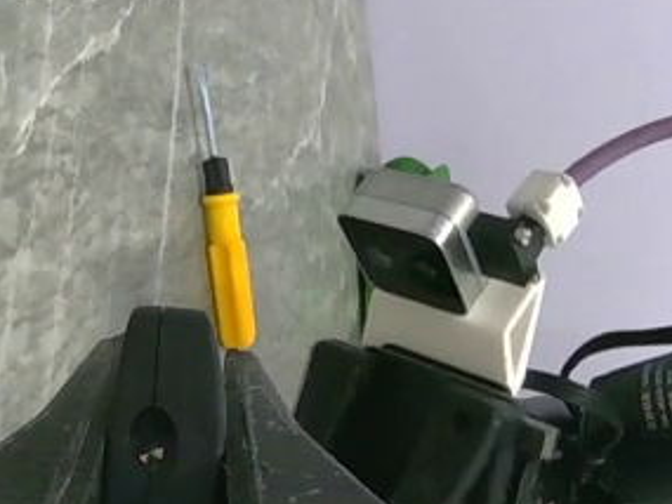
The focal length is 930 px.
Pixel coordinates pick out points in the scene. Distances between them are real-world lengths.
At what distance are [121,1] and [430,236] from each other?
20.4cm

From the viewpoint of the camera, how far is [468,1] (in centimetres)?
84.2

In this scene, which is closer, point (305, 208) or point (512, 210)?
point (512, 210)

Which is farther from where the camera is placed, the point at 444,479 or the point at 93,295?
the point at 93,295

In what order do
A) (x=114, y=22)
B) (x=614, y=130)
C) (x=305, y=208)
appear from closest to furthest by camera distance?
1. (x=114, y=22)
2. (x=305, y=208)
3. (x=614, y=130)

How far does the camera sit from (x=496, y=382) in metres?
0.302

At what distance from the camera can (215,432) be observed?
107 millimetres

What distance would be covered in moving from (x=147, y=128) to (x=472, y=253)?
18.8 cm

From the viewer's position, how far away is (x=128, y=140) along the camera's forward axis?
1.317ft

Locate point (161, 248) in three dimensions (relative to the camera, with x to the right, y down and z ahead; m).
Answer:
(-0.082, -0.002, 0.423)

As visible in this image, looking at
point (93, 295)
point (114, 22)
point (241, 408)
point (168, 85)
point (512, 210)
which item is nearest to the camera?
point (241, 408)

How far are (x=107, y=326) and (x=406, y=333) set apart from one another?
5.15 inches

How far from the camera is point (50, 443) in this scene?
0.318 ft

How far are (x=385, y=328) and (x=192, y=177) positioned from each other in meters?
0.180

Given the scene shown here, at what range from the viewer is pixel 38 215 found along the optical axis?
332 mm

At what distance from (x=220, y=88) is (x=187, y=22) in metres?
0.046

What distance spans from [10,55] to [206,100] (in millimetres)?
152

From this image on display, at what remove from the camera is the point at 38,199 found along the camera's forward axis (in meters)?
0.333

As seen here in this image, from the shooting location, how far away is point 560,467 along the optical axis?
0.340m

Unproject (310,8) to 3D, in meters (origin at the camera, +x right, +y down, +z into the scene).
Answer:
(-0.020, -0.176, 0.670)

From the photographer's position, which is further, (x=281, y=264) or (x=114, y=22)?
(x=281, y=264)

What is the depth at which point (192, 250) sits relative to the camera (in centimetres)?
45.4

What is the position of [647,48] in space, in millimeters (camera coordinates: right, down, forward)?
(256, -170, 804)
